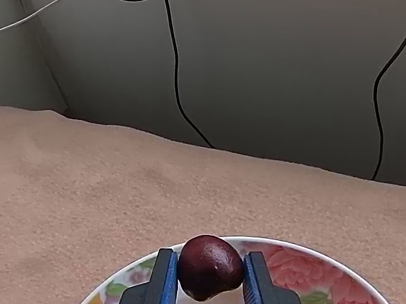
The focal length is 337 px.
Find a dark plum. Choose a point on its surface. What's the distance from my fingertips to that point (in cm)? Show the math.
Where the fingertips would meet: at (209, 268), depth ≈ 12.9 cm
Dark plum: at (210, 268), depth ≈ 11.2 cm
Ahead = object depth - fingertip depth = 11.2 - 12.9 = -1.7 cm
Right of the fingertips ≈ 0.0 cm
Down from the fingertips ≈ -0.5 cm
Distance = √(ahead² + right² + down²) = √((-1.7)² + 0.0² + (-0.5)²) = 1.8 cm
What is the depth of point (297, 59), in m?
0.310
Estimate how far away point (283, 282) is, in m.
0.160
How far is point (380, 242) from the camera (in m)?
0.185
